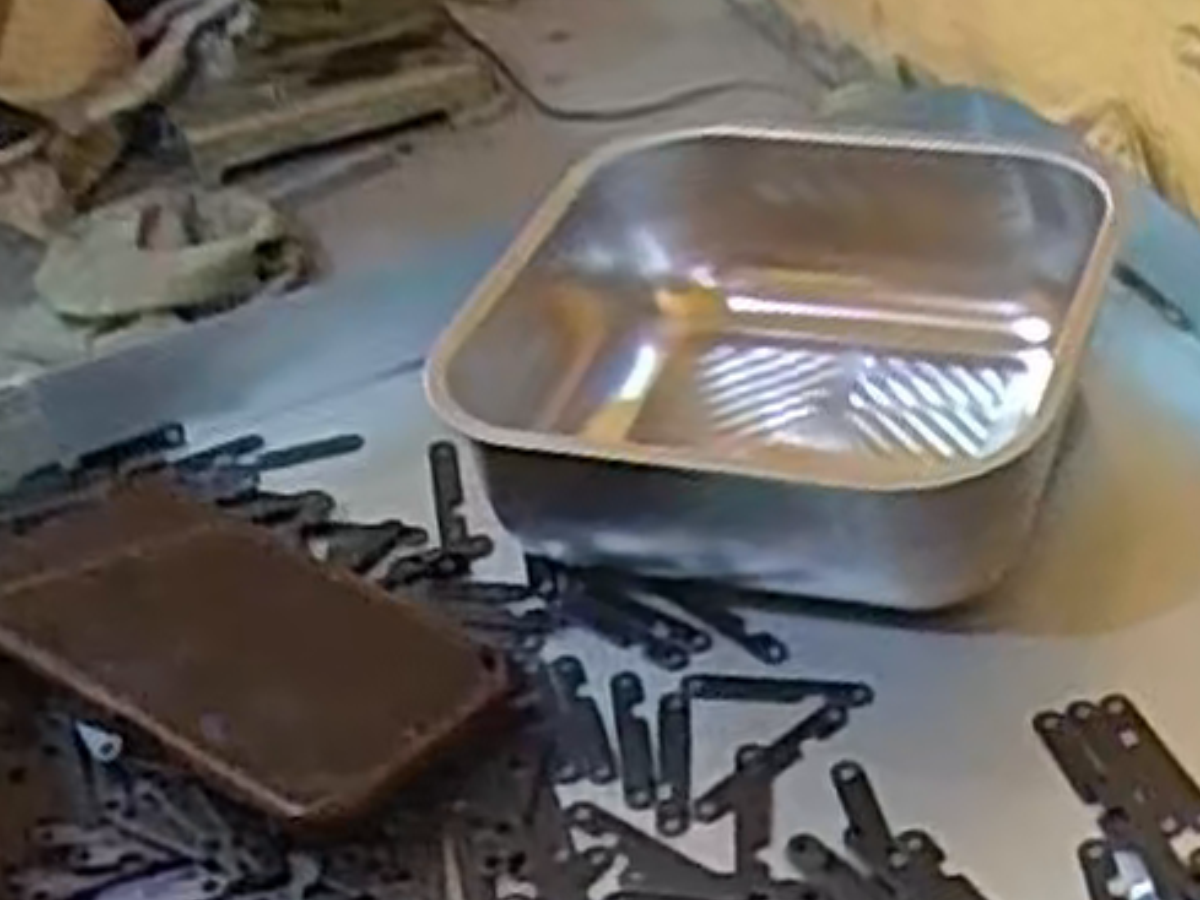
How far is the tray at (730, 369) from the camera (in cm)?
59.5
